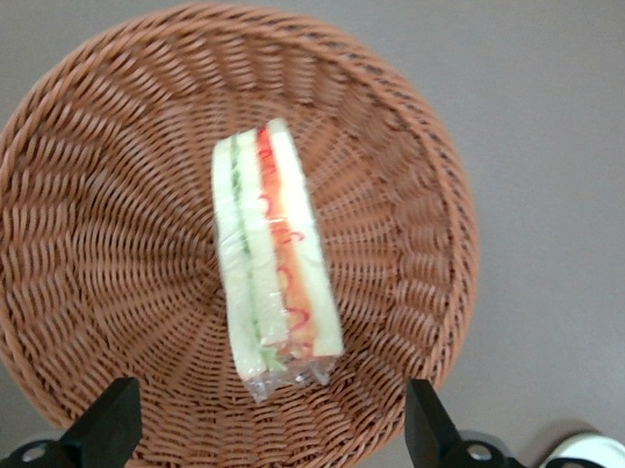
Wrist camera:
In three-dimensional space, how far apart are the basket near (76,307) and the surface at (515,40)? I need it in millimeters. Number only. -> 348
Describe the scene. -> A round brown woven basket sits on a plain grey surface, with a sandwich in clear wrapping inside it. Two black gripper fingers reach in from the bottom edge, and part of a white object shows in the bottom right corner.
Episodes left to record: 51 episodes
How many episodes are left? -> There are 51 episodes left to record.
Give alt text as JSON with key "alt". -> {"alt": "A wrapped sandwich in a round brown woven basket on a grey surface, with black gripper fingers at the bottom edge"}
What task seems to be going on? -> Picking or placing a wrapped sandwich
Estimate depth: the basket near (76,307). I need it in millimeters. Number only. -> 301
